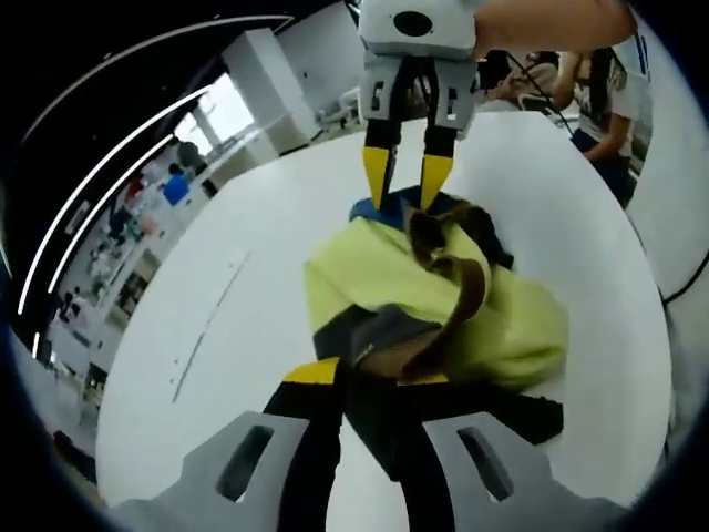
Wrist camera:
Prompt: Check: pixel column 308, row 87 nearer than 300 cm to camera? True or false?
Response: False.

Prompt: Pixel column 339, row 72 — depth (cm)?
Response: Looks like 323.6 cm.

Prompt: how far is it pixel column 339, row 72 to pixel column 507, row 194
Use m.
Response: approx 4.519 m

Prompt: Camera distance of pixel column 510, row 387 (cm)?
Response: Close to 11.3 cm.

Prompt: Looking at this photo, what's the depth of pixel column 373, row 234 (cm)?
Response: The camera is 17.0 cm from pixel column 373, row 234.

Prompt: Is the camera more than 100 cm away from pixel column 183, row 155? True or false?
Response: True.

